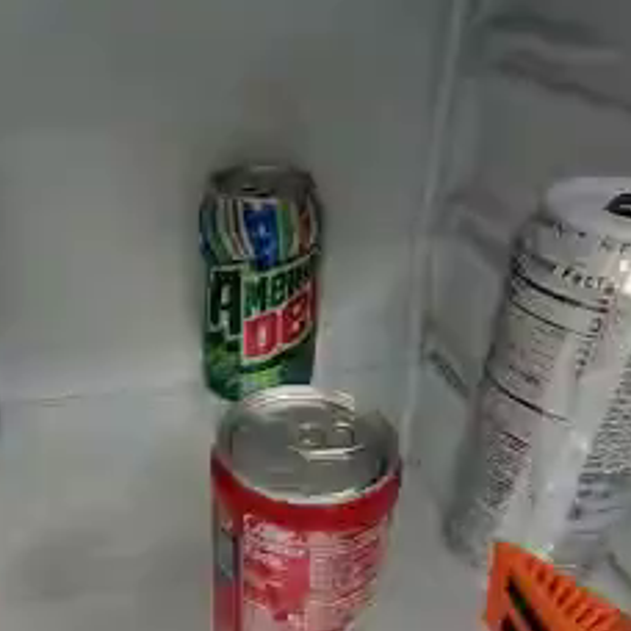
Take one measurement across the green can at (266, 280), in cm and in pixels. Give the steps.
True span ≈ 6.0 cm
Edge pixels: (203, 280), (319, 280)
Span in the image = 319 − 203 = 116 px
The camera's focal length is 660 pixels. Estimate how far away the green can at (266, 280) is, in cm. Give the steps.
Distance = focal length × true span / span in the image = 660 × 6.0 / 116 = 34.1 cm
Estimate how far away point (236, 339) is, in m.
0.354
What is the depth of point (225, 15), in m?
0.317
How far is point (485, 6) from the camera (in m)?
0.324
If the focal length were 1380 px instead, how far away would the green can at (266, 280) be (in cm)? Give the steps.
Distance = focal length × true span / span in the image = 1380 × 6.0 / 116 = 71.4 cm
